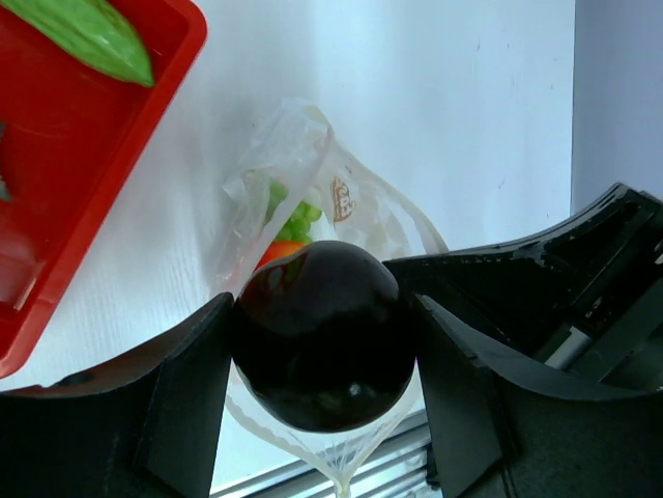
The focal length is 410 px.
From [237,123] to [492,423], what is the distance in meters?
0.372

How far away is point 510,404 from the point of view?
2.74 inches

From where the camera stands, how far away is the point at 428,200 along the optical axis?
0.517 metres

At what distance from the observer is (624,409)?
45 mm

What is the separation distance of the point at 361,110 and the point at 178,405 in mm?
421

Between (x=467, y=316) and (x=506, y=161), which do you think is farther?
(x=506, y=161)

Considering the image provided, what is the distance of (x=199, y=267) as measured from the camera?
0.384 metres

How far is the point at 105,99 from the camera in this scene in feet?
1.087

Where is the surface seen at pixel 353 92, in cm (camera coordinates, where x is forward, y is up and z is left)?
(44.9, 17.8, -2.3)

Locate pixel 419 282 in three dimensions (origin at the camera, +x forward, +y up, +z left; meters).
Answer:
(0.205, -0.015, -0.044)

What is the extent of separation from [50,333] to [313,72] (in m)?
0.346

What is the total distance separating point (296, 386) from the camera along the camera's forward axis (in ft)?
0.393

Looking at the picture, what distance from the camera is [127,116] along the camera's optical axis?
13.38 inches

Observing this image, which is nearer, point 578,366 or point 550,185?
point 578,366

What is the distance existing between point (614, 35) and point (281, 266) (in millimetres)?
787

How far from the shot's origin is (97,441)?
58 millimetres

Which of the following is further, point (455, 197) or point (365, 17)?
point (455, 197)
